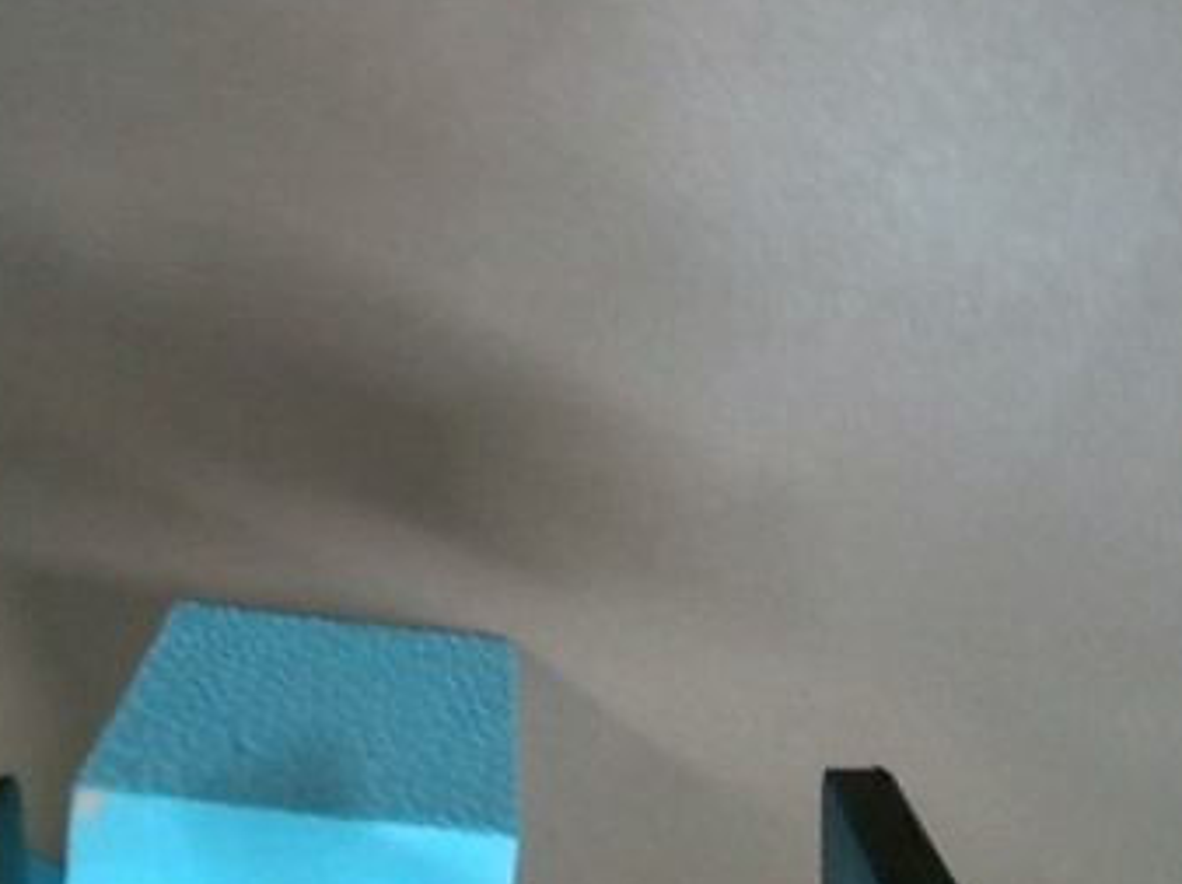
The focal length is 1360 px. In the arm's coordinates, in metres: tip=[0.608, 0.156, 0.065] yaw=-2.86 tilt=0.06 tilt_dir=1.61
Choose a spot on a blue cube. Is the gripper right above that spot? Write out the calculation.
Blue cube: pixel (302, 882)
Going straight down, the gripper lands at: (453, 577)
Offset right in the image ~ -0.019 m
Offset up in the image ~ -0.022 m
Image right, in the arm's axes = (cos(yaw), sin(yaw)) = (cos(-2.86), sin(-2.86)) = (-0.961, -0.278)
Image up, in the arm's axes = (-sin(yaw), cos(yaw)) = (0.278, -0.961)
Move = offset right * image right + offset up * image up = -0.019 * (-0.961, -0.278) + (-0.022) * (0.278, -0.961) = (0.012, 0.026) m
Target = tip + move = (0.608, 0.156) + (0.012, 0.026) = (0.620, 0.182) m
Distance to move = sqrt(0.012**2 + 0.026**2) = 0.029 m
Lined up (within 0.02 m)? 0.029 >= 0.02, so no
